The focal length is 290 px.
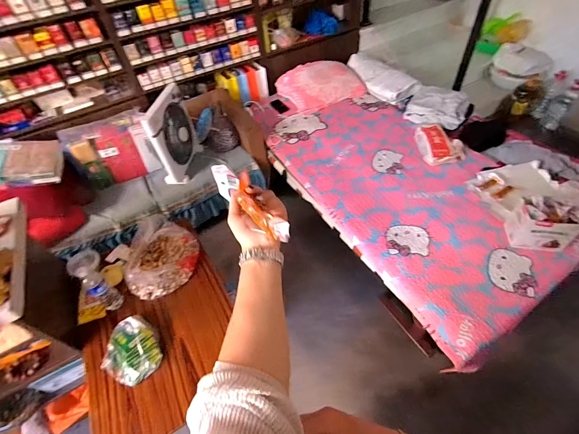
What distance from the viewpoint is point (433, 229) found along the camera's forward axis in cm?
118.6

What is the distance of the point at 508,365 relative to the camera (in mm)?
1172

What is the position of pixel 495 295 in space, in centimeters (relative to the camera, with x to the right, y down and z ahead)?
(70.2, 26.6, 100.1)

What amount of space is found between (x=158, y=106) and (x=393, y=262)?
1202 mm

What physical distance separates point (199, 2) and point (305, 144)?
2.883 ft

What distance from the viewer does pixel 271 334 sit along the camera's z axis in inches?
13.25

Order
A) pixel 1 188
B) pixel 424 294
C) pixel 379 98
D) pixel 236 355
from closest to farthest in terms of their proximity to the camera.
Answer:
pixel 236 355, pixel 424 294, pixel 1 188, pixel 379 98

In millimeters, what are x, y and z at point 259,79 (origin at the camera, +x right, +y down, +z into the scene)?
(-187, -856, 1839)

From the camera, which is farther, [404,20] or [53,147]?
[404,20]

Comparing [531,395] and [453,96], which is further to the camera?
[453,96]

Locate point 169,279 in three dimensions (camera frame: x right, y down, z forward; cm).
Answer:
(-43.6, 22.8, 106.8)

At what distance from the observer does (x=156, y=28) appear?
1.47 metres

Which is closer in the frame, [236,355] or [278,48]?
[236,355]

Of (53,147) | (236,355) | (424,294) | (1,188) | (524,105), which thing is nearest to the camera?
(236,355)

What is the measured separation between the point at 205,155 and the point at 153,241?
0.65 metres

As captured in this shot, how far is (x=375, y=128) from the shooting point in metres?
1.64

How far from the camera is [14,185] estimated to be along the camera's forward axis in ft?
4.05

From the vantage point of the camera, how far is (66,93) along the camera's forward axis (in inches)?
58.49

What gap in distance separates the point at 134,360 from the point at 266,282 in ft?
2.49

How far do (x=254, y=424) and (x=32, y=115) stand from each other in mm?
1871

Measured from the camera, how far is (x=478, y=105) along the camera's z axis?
2.21 metres

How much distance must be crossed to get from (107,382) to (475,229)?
4.510 feet

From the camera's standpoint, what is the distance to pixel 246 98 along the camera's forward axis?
1.87 m
